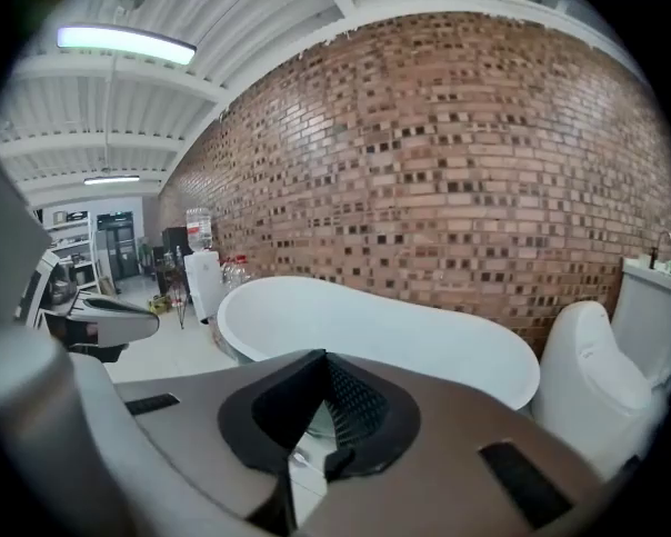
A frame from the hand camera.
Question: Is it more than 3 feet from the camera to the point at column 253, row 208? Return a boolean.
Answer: True

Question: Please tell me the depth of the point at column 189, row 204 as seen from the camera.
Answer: 6.2 feet

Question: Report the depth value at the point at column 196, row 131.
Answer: 5.1 feet

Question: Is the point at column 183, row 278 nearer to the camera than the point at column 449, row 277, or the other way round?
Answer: The point at column 449, row 277

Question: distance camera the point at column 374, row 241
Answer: 3.0 feet

